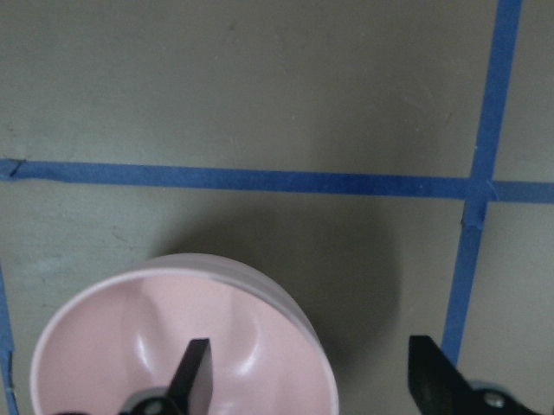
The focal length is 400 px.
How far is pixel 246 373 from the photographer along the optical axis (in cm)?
20.8

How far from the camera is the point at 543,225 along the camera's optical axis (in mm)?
187

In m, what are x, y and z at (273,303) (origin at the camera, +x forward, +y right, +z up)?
(0.147, -0.002, -0.035)

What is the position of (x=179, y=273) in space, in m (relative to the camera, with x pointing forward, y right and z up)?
(0.157, -0.038, -0.025)

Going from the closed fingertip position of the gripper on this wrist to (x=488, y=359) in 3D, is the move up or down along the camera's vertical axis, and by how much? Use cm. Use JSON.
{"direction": "down", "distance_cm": 2.0}

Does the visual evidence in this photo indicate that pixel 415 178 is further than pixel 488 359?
No

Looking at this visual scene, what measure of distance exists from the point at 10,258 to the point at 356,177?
0.175 meters

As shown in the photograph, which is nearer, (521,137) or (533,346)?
(521,137)

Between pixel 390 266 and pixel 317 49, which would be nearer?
pixel 317 49

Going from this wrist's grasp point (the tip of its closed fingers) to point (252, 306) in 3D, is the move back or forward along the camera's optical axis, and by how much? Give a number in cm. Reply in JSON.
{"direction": "forward", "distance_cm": 3.8}

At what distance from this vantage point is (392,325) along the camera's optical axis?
20.3 centimetres

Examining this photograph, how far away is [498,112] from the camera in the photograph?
174mm

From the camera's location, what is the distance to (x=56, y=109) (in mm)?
180

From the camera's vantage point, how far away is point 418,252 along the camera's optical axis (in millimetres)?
192

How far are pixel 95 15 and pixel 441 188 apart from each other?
0.553 ft

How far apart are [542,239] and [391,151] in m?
0.084

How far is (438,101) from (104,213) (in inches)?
6.36

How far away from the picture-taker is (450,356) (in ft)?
0.680

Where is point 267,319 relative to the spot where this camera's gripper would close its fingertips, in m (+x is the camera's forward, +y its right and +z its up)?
(0.037, -0.017, 0.003)

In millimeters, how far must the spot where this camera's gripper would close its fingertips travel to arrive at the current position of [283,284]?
45

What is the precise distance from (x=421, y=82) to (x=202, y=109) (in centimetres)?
9.5

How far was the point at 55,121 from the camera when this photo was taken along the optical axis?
18.2cm

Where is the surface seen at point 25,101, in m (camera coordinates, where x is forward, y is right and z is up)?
(0.180, -0.113, 0.048)

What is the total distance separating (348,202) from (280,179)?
1.32 inches

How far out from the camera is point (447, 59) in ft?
0.554
